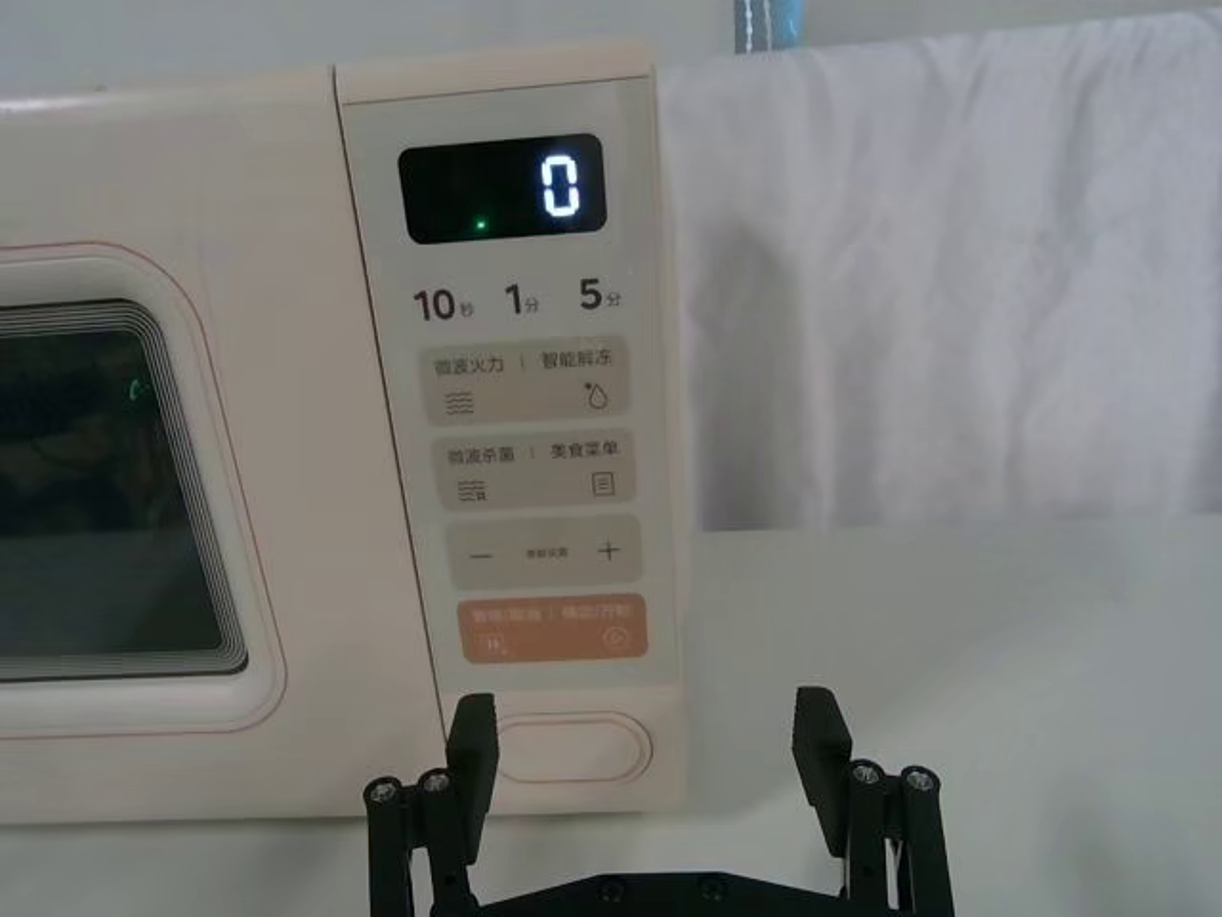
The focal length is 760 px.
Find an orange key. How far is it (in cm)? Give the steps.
Location: (548, 627)
Edges: (461, 632), (646, 625)
Size in pixels = √((646 - 461)² + (632 - 625)²) = 185 px
Real size ≈ 5.8 cm
Depth = focal length · real size / size in pixels = 760 · 5.8 / 185 = 23.8 cm
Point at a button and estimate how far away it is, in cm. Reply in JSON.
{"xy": [566, 751], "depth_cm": 25.1}
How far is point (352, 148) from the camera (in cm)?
19.1
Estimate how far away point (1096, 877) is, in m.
0.242
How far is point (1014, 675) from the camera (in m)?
0.339
